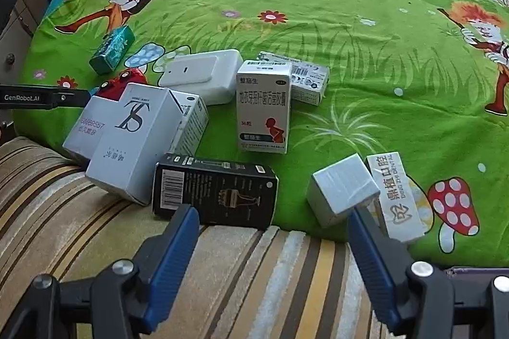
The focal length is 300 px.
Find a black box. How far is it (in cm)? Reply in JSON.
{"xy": [216, 190], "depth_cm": 19.4}
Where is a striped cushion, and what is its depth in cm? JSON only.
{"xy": [229, 314], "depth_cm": 13.4}
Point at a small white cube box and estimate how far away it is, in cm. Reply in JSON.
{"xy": [343, 188], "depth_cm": 19.8}
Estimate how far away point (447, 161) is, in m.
0.250
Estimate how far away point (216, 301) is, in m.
0.139
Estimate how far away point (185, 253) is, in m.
0.099
